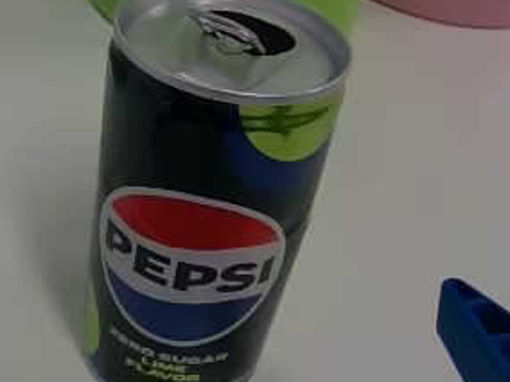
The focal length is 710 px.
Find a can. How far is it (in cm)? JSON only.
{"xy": [216, 137], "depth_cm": 13.7}
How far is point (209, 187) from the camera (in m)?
0.144
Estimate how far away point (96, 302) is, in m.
0.182
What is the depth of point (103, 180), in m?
0.162
